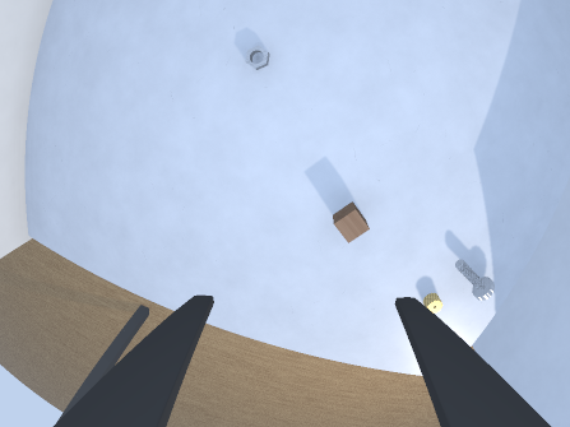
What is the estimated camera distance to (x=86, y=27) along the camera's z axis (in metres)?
0.323

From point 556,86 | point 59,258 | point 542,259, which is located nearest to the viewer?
point 556,86

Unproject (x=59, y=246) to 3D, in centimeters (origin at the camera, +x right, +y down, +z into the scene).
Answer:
(-45.0, 6.4, 46.5)

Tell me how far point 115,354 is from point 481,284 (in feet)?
5.392

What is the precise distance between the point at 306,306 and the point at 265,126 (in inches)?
10.72

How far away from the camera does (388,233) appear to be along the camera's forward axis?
0.387m

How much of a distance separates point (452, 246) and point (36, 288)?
2851mm

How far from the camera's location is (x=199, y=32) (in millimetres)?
321

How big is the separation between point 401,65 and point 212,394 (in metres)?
2.385

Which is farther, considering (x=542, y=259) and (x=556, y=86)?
(x=542, y=259)

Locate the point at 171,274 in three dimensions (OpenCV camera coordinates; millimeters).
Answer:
(-185, 98, 448)

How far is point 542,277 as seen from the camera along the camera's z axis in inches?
18.53

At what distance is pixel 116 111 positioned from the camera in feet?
1.202

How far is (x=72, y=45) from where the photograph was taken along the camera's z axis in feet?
1.096

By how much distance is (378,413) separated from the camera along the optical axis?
6.150ft

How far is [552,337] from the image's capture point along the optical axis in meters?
0.383

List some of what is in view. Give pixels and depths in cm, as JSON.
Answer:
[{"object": "bolt", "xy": [482, 284], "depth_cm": 37.3}, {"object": "nut", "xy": [253, 52], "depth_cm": 31.8}, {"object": "block", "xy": [350, 222], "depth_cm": 35.3}, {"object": "gear", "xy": [432, 302], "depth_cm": 39.5}]

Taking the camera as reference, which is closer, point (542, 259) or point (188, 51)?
point (188, 51)
